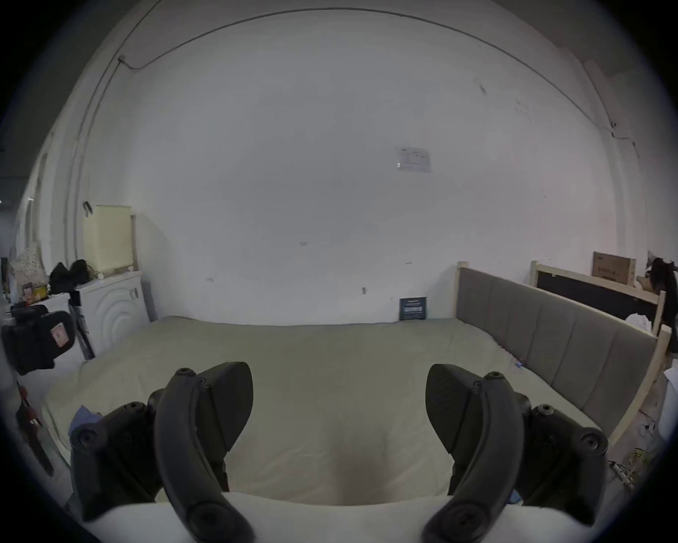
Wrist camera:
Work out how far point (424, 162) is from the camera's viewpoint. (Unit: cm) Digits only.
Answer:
109.3
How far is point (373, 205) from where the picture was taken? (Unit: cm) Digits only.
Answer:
113.2
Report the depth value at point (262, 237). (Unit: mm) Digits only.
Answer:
1148
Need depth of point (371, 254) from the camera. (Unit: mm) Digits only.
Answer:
1174
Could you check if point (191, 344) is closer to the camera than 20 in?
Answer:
no
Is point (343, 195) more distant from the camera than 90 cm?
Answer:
yes
